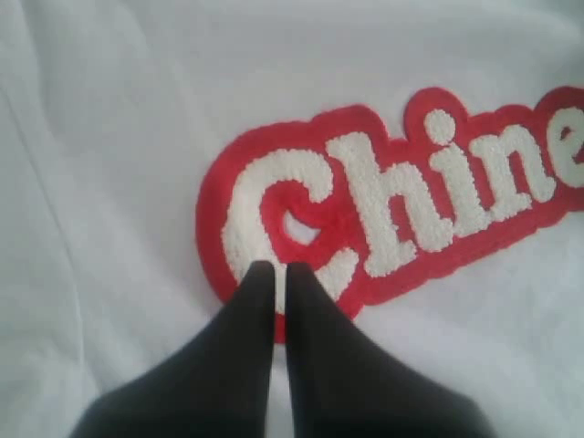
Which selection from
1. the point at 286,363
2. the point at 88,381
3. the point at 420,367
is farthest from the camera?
the point at 420,367

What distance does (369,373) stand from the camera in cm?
6.4

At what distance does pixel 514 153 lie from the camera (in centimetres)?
23.2

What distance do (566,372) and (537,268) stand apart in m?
0.052

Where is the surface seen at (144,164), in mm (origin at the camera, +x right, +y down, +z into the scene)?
(-53, -12, 163)

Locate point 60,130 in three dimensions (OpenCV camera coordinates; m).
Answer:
(-0.078, -0.023, 0.155)

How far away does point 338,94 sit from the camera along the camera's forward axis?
199mm

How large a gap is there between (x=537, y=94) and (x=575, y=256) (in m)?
0.088

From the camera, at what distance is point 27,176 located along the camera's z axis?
14.9 cm

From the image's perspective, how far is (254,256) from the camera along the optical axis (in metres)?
0.171

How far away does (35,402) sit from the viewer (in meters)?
0.140

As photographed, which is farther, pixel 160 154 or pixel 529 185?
pixel 529 185

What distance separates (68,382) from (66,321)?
0.062 ft

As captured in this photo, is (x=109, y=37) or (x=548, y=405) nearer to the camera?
(x=109, y=37)

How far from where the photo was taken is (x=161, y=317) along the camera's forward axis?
156 millimetres

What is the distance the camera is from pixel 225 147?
0.175 meters

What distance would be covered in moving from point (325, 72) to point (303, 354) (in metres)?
0.150

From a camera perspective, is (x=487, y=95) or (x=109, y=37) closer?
(x=109, y=37)

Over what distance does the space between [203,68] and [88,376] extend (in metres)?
0.117

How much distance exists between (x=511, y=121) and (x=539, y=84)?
3.2 centimetres

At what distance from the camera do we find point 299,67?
7.61 inches

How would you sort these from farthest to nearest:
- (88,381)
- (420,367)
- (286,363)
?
1. (420,367)
2. (88,381)
3. (286,363)

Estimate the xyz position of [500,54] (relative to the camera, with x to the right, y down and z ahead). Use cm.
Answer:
(11.1, -7.6, 23.9)
